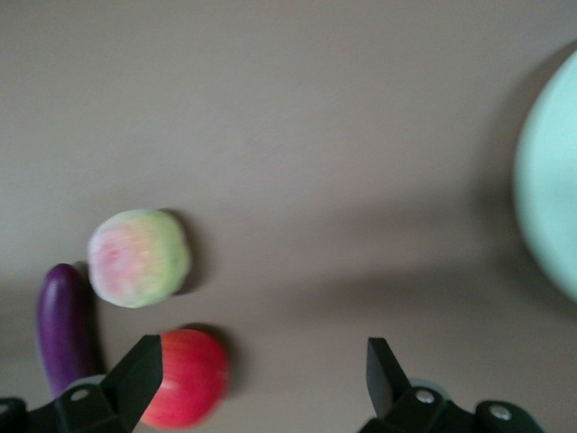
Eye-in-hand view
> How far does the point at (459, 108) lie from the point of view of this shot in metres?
0.268 m.
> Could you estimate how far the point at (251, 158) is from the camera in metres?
0.299 m.
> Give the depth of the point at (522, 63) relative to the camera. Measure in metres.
0.257 m.
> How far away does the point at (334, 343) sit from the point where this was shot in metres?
0.308 m.
